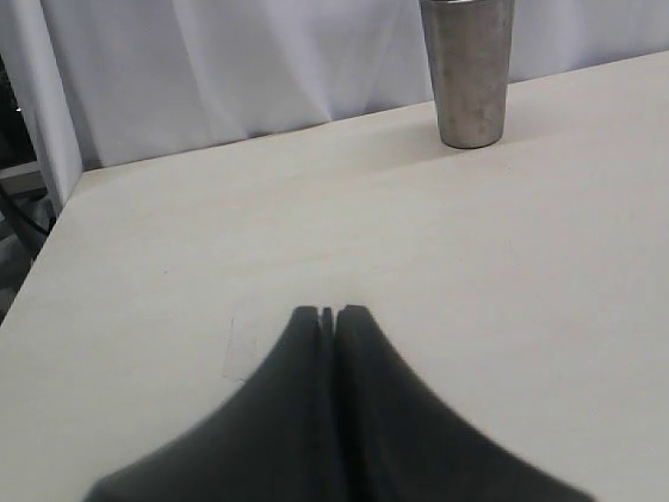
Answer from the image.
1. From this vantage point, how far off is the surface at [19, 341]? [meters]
0.440 meters
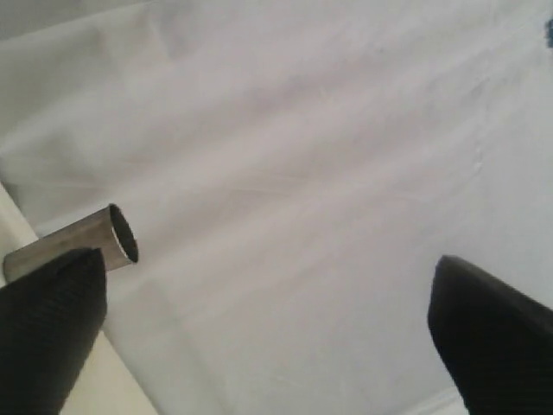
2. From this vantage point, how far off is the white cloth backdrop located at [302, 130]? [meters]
0.699 meters
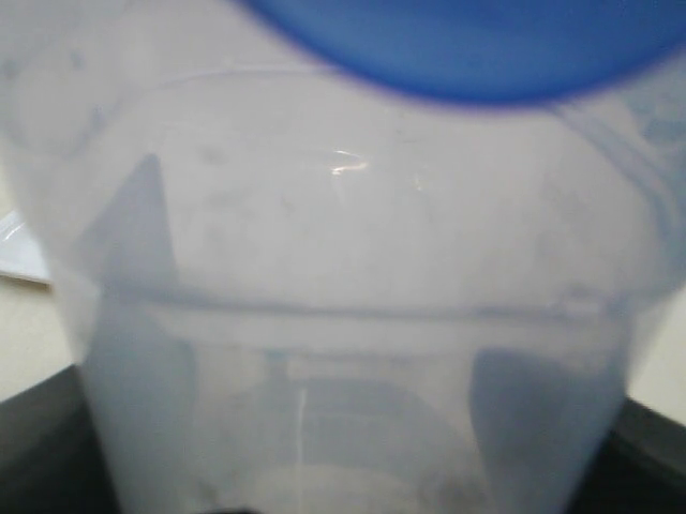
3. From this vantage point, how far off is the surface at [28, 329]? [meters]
0.249 meters
